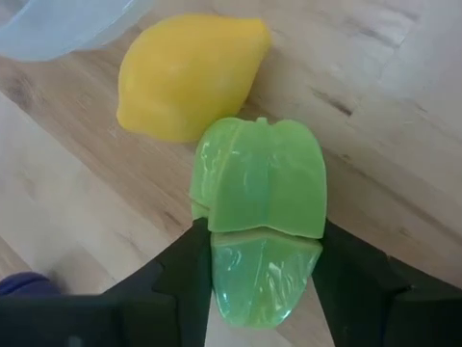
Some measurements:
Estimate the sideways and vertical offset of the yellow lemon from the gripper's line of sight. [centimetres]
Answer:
2.5 centimetres left; 4.9 centimetres up.
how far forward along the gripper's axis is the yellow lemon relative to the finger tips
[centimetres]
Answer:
~1.0 centimetres.
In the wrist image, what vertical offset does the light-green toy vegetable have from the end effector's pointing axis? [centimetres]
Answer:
2.1 centimetres up.
